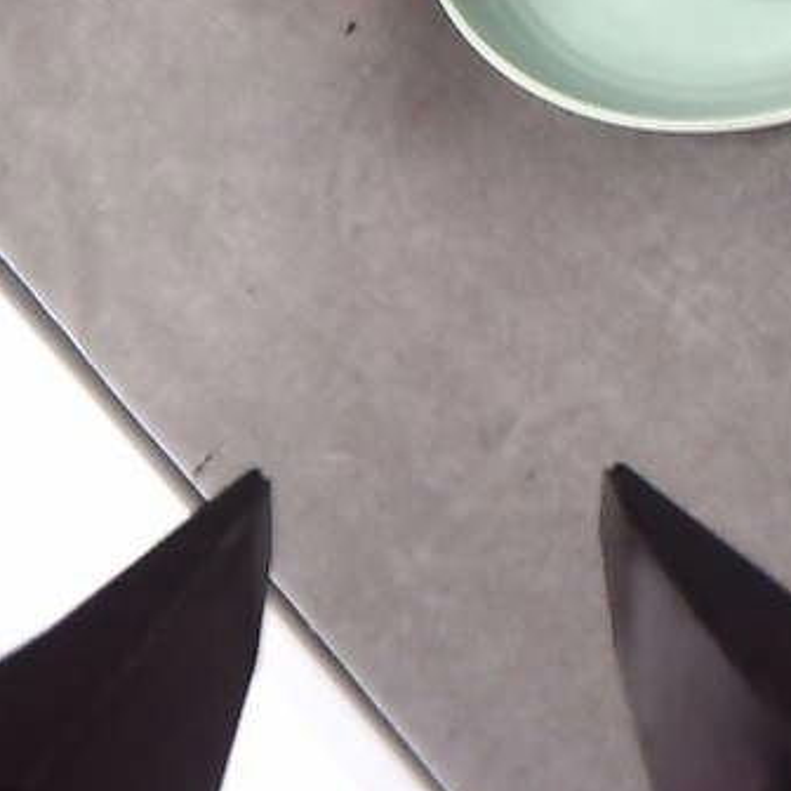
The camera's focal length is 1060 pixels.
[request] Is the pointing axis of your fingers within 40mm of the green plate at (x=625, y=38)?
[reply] no
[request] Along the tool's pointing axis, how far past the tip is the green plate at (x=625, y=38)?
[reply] Around 22.4cm to go.
